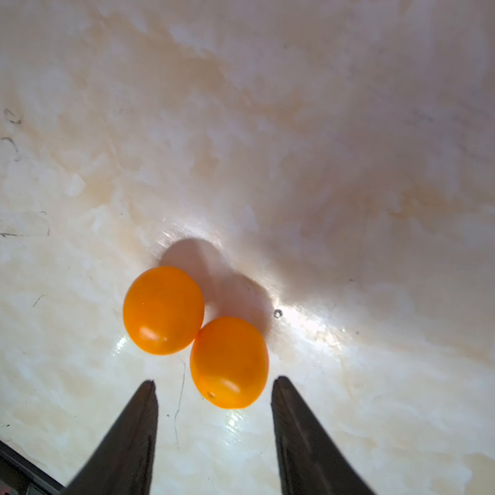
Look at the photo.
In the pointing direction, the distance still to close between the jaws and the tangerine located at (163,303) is 0.021 meters.
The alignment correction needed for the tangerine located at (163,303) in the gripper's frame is 0.018 meters to the left and 0.020 meters up.
